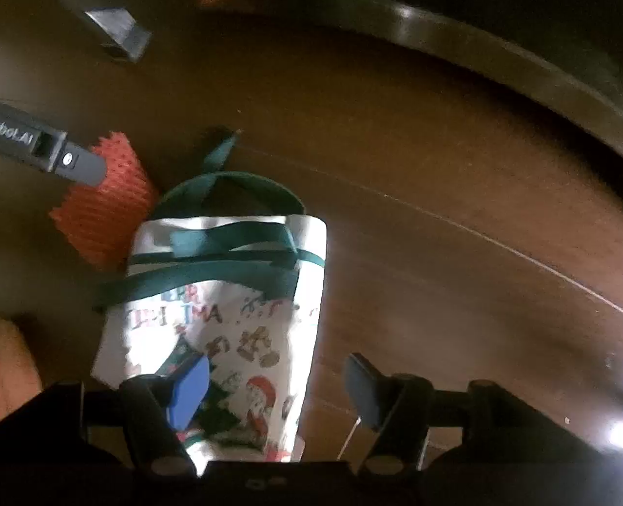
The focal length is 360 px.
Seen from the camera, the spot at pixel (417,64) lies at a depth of 9.8in.
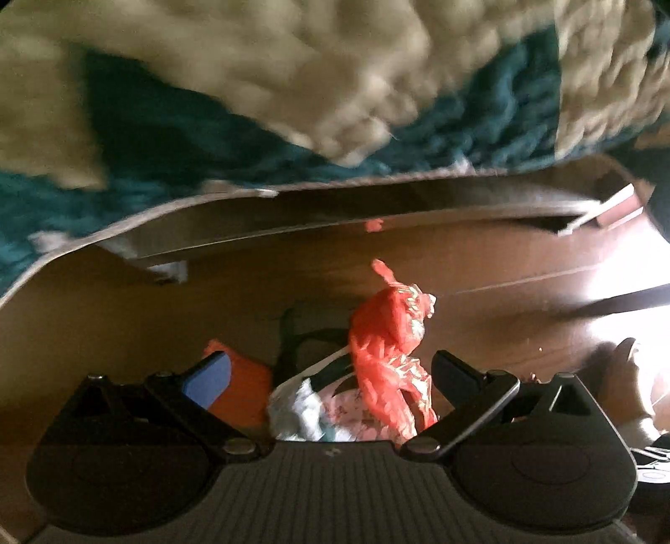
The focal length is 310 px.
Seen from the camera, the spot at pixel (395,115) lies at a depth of 4.2in.
